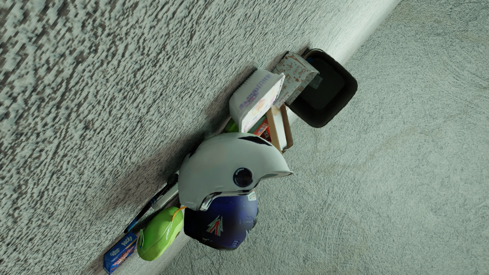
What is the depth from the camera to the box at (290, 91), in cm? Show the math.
Opposite edges: (302, 57), (271, 141)
Physical span across the line of sight ≈ 24.6 cm
Apparent span = √((302 − 271)² + (141 − 57)²) = 90 px
Focal length ≈ 350 px
Depth = focal length × physical span / apparent span = 350 × 24.6 / 90 = 95.7 cm
